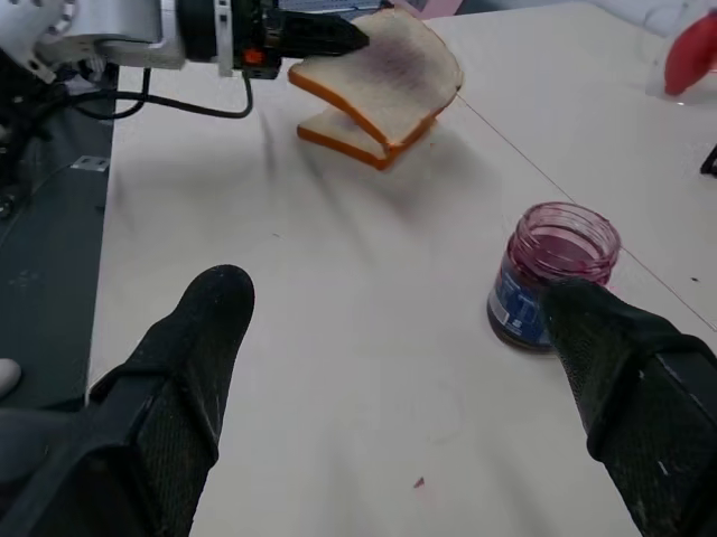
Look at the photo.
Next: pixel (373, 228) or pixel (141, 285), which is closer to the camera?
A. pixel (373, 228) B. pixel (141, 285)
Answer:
B
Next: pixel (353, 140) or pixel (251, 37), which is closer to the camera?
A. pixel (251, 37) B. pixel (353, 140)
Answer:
A
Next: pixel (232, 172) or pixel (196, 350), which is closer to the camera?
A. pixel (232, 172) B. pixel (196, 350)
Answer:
B
